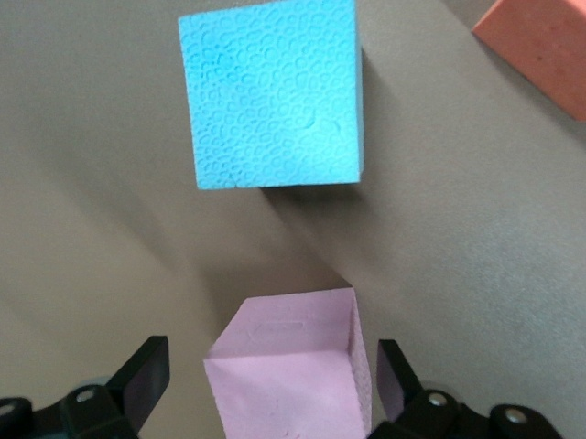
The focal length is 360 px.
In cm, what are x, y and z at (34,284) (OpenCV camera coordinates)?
(-17.4, 4.1, 23.4)

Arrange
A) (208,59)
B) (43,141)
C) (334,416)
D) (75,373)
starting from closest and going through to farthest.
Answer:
(208,59), (334,416), (43,141), (75,373)

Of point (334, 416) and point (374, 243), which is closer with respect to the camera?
point (334, 416)

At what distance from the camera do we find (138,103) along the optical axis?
0.190 metres

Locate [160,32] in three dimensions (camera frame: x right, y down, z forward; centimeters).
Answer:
(-6.9, -9.7, 17.9)

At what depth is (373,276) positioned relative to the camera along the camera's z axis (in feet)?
0.625

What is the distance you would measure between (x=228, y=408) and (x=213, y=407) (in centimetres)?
9.2

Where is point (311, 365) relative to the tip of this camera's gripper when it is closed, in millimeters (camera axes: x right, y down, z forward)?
(17, -6, -24)

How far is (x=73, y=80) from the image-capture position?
19.3 centimetres

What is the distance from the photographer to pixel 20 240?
8.91 inches

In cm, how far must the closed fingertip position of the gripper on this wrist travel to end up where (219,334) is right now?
6.4

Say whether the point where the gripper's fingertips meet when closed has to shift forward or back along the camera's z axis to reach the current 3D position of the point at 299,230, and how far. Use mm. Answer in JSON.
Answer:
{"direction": "forward", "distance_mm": 27}

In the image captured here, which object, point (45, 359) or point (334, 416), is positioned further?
point (45, 359)

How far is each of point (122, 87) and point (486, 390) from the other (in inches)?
10.21

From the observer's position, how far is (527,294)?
179 millimetres

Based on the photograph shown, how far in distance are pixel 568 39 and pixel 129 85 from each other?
192 millimetres

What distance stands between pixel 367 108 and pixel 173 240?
0.425ft

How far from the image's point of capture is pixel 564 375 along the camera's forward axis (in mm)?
185

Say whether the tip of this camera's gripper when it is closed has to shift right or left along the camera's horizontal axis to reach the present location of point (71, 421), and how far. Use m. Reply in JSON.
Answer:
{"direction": "left", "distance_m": 0.048}

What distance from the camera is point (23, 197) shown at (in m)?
0.218

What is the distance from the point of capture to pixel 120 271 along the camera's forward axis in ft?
0.716

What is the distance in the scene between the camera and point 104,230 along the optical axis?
0.213 m

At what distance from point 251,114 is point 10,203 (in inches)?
7.64

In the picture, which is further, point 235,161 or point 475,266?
point 475,266

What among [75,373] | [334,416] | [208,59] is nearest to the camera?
[208,59]

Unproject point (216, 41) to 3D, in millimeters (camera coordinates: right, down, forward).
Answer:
(-26, -60, 117)

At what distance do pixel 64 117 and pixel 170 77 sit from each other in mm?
70
